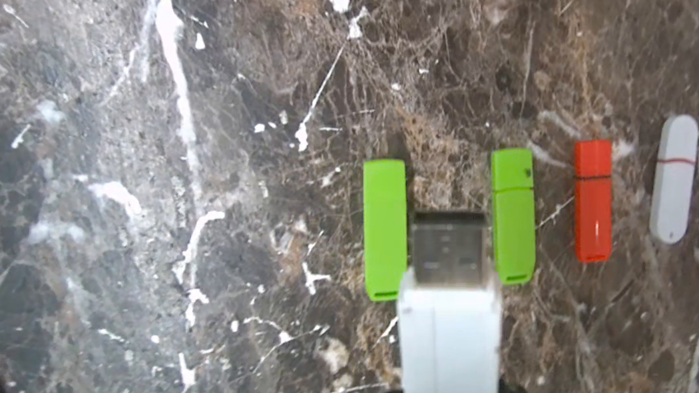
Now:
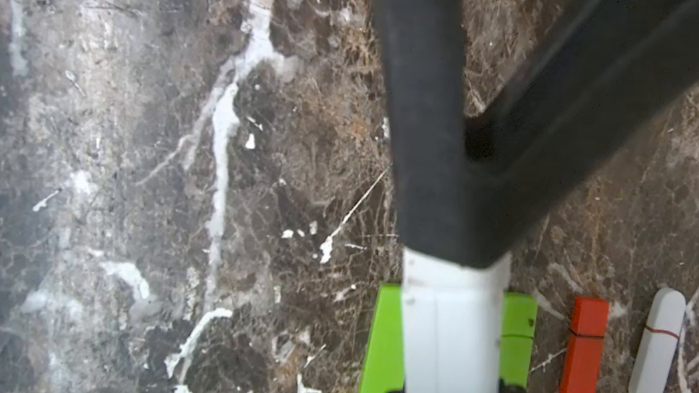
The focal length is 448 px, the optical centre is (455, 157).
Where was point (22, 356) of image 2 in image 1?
[42, 284]
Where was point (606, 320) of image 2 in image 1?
[612, 161]
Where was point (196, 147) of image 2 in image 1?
[147, 57]
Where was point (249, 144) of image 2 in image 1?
[199, 45]
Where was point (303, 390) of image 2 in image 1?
[311, 277]
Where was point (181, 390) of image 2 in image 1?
[194, 294]
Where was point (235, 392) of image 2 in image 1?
[246, 288]
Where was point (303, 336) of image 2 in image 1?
[299, 226]
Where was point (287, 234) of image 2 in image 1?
[259, 129]
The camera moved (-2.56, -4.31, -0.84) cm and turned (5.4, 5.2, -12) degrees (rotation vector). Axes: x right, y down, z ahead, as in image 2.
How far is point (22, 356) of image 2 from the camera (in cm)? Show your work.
Same point in image 1: (42, 284)
Lens distortion: small, but non-square pixels can throw off triangulation
Estimated depth ≈ 16.6 cm
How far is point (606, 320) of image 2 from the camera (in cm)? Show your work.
Same point in image 1: (612, 161)
Lens distortion: small, but non-square pixels can throw off triangulation
Estimated depth ≈ 22.7 cm
